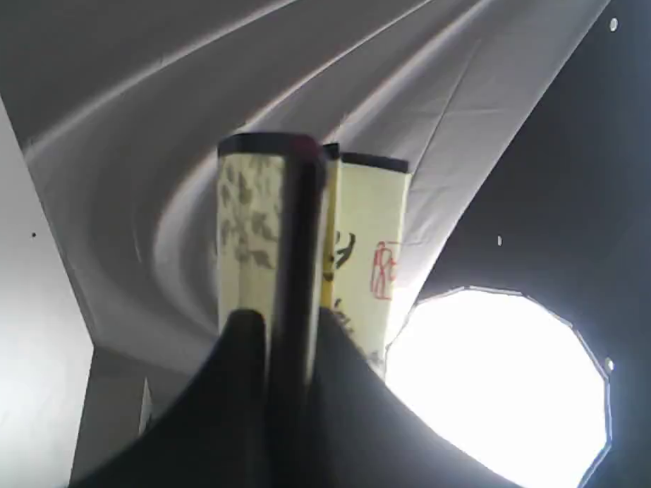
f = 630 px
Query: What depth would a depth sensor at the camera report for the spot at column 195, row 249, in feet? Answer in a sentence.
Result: The depth is 6.1 feet.
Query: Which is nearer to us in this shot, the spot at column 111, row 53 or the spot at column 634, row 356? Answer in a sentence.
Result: The closer one is the spot at column 111, row 53.
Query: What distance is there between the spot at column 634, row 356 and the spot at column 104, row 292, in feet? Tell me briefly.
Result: Approximately 9.3 feet.
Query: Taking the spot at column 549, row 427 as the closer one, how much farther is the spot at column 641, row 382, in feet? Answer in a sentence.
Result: I'd say 1.6 feet.
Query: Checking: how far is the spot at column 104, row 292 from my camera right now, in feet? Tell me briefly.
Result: Depth: 6.4 feet.
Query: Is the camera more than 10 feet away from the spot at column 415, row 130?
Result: Nope
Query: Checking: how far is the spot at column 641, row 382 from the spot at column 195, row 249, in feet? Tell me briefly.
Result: Just about 8.8 feet.
